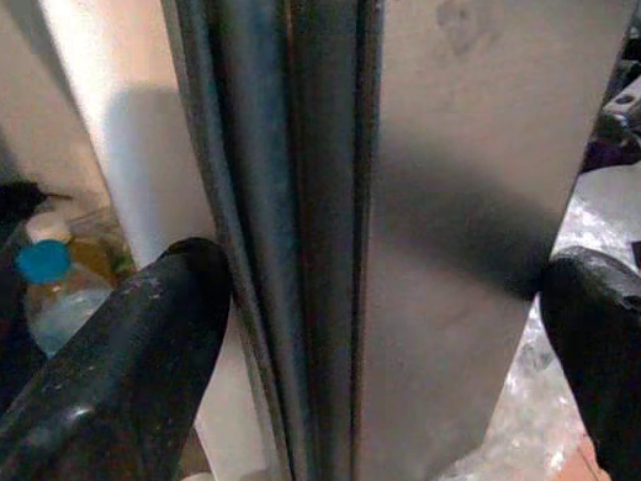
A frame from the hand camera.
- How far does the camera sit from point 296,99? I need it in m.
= 0.069
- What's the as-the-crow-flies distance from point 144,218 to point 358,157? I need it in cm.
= 4.9
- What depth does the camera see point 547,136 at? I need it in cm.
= 8.1
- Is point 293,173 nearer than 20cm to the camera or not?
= Yes
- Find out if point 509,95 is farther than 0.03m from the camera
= Yes
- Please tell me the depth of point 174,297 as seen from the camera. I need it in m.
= 0.081
